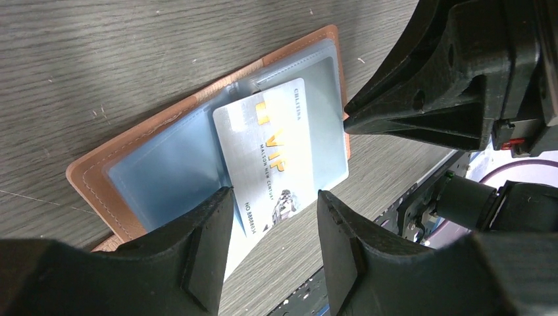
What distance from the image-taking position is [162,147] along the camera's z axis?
0.408 ft

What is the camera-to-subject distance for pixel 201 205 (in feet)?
0.375

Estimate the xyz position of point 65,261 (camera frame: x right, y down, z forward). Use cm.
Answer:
(-2.8, 1.3, 3.6)

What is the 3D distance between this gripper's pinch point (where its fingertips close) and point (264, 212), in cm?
2.5

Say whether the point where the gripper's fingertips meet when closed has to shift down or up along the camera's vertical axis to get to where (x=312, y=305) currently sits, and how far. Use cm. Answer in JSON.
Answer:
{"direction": "down", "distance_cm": 12.4}

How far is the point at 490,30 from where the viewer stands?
7.6 cm

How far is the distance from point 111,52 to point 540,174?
53.1 centimetres

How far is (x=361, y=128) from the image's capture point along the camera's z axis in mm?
173

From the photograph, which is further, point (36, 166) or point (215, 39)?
point (215, 39)

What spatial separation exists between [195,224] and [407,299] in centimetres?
6.6

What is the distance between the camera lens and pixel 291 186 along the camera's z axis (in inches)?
6.87

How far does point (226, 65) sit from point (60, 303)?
0.396ft

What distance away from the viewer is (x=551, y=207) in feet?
0.954

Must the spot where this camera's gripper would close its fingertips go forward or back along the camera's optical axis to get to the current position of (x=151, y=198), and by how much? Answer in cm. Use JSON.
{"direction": "back", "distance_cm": 2.2}

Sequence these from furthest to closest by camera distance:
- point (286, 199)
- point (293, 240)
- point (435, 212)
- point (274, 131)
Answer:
point (435, 212), point (293, 240), point (286, 199), point (274, 131)

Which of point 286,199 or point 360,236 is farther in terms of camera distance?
point 286,199

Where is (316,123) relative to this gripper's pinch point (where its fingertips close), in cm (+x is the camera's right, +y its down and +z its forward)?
(2.5, -3.9, 1.9)

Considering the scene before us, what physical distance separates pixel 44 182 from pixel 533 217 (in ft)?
1.339

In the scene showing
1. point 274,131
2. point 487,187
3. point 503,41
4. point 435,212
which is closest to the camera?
point 503,41

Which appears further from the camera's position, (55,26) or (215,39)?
(215,39)

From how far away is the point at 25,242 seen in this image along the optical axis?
1.35 inches

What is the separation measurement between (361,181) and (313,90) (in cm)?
13.1

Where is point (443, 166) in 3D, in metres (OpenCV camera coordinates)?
(0.229, 0.010, 0.394)

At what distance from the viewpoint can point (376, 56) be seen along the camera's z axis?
8.46 inches

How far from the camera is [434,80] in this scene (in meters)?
0.104

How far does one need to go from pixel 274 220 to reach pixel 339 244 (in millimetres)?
89

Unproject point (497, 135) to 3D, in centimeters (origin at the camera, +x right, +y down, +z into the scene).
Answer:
(9.5, -1.1, 12.2)
